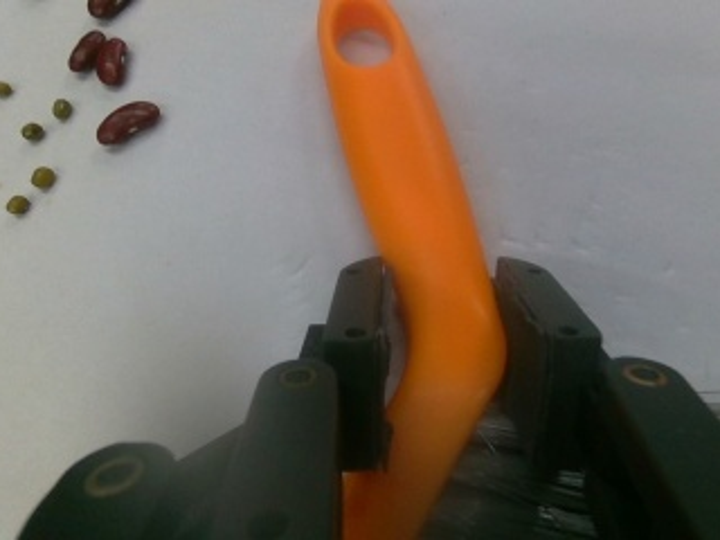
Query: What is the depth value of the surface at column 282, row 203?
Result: 12.4 cm, roughly.
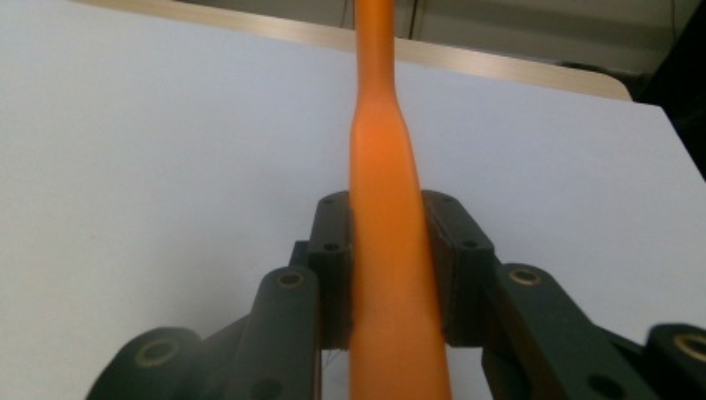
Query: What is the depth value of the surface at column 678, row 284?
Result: 18.4 cm, roughly.
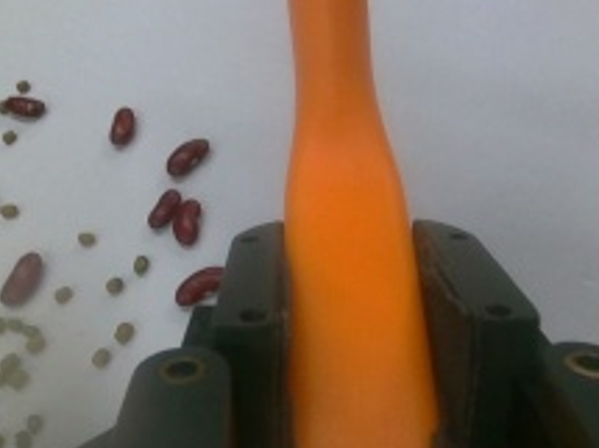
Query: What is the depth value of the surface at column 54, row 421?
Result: 16.3 cm, roughly.
